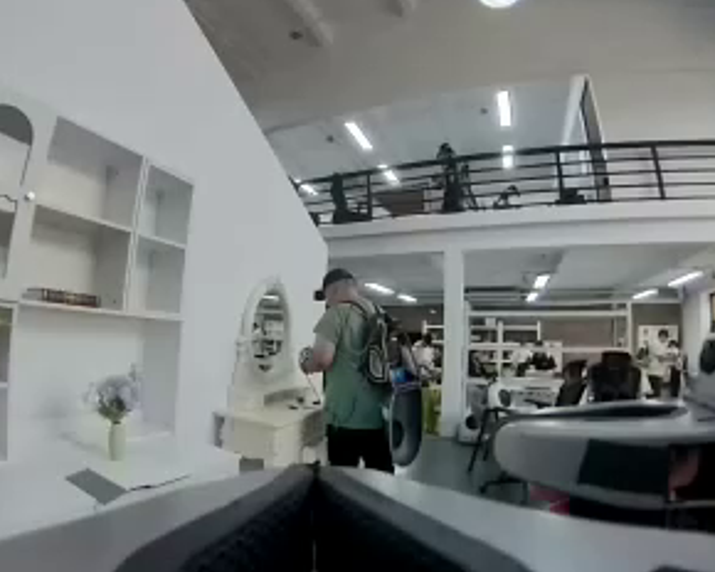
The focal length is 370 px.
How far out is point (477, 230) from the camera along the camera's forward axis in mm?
4789

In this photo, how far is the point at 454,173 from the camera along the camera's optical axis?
5218mm

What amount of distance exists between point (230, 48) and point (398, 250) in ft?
13.27

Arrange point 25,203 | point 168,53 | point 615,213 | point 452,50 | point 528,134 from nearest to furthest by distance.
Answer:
point 25,203 < point 168,53 < point 615,213 < point 452,50 < point 528,134

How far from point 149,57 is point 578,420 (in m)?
2.20

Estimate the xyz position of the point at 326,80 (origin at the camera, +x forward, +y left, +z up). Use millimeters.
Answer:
(5546, 438, 3330)

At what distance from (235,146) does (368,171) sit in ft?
11.73

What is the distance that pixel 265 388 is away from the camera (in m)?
2.36

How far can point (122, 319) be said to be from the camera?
4.810ft

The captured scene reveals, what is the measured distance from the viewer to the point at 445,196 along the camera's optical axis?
5.17m

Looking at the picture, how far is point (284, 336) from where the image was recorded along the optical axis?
2.74m

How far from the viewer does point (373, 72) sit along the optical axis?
5.36 meters

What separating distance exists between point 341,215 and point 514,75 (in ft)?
10.84

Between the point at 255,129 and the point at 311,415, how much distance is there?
197.8 centimetres

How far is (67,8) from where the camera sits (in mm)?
1100

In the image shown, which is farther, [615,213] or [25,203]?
[615,213]

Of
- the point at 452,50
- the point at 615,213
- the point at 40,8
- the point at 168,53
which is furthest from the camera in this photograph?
the point at 452,50

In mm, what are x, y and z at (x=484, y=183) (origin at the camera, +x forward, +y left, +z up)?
(5017, -1775, 1410)

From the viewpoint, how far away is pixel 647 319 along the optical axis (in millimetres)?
4169

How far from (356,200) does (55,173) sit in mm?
4738

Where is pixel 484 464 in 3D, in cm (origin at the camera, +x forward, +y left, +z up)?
(348.1, -129.6, -177.5)

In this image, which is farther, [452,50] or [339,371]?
[452,50]

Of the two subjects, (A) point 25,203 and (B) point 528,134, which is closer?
(A) point 25,203
